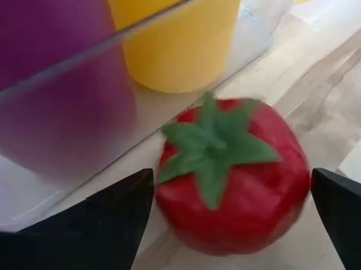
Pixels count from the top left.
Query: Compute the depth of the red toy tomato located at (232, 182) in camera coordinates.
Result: About 8.2 cm
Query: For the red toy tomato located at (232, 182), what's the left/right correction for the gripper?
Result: Left: 0.3 cm
